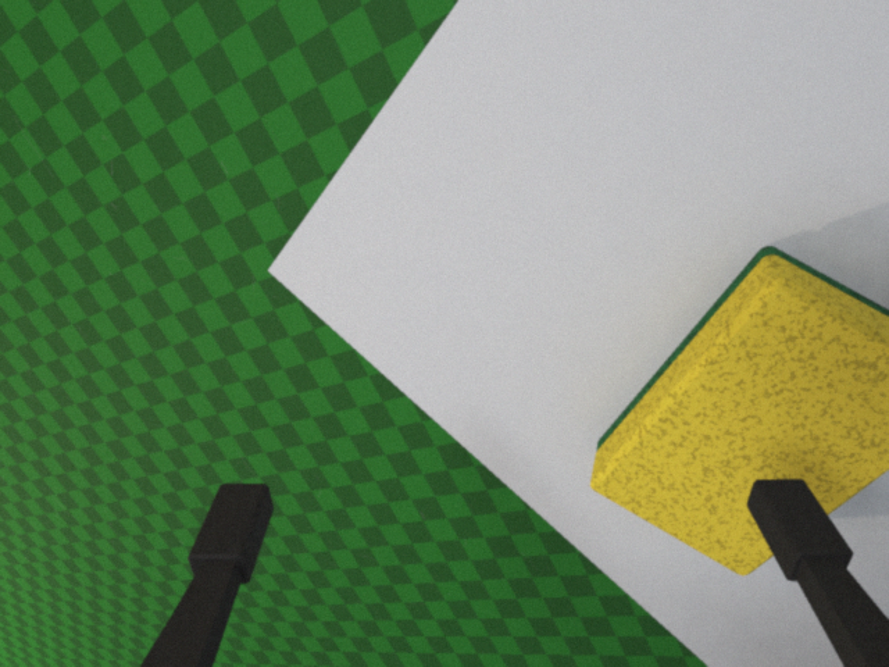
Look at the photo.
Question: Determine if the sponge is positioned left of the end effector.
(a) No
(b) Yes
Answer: a

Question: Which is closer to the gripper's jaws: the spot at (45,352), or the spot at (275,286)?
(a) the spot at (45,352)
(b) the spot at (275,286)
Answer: b

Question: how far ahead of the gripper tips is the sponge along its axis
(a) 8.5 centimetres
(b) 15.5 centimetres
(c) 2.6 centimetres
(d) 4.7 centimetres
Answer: d

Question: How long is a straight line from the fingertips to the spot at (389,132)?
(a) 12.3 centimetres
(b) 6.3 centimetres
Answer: a

